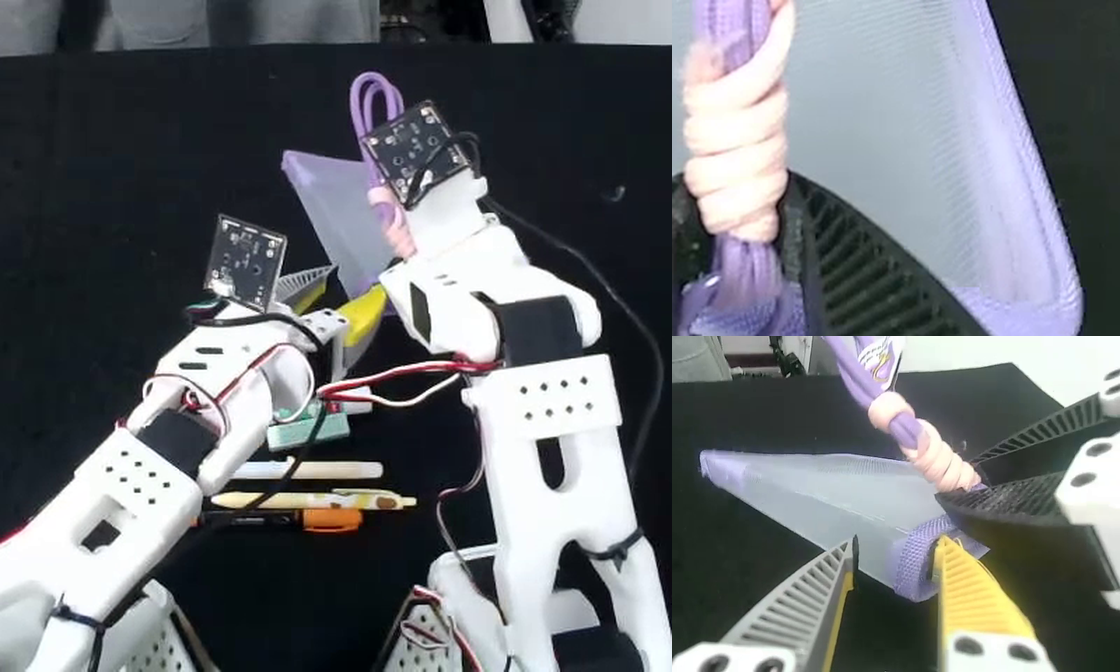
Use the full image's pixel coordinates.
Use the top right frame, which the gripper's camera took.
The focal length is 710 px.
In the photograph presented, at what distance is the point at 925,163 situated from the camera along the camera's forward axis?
253 millimetres

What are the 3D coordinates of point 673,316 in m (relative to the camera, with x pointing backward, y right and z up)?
(-0.102, -0.032, -0.021)

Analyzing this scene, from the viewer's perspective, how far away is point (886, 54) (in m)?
0.26

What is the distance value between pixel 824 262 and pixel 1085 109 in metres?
0.22

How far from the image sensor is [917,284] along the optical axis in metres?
0.10

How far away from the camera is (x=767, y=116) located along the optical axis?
4.25 inches

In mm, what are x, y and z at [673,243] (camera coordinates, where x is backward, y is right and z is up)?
(-107, -34, -12)

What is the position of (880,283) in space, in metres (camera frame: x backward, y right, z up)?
(-0.101, -0.002, -0.016)

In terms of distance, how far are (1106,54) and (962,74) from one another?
0.08m

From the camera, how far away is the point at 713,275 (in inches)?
4.64

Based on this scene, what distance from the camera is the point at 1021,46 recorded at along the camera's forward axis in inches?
11.80

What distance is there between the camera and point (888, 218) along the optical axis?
0.25m

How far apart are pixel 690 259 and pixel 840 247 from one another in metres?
0.03

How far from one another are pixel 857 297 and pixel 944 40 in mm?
186

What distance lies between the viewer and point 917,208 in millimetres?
250

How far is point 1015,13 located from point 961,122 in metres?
0.07

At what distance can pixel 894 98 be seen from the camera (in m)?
0.25
